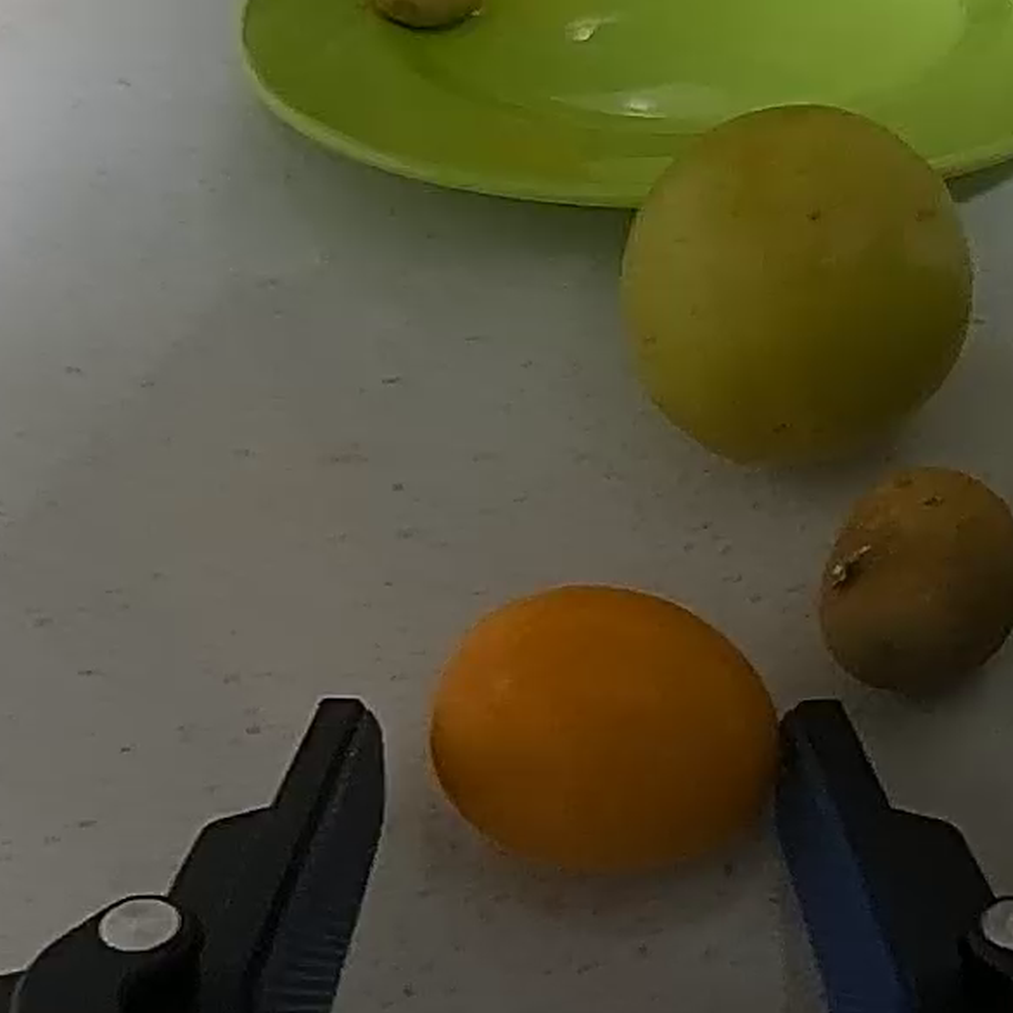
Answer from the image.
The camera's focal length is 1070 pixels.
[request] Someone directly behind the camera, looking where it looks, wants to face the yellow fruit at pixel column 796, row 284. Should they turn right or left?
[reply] right
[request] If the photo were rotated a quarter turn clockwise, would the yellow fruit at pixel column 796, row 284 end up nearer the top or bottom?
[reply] bottom
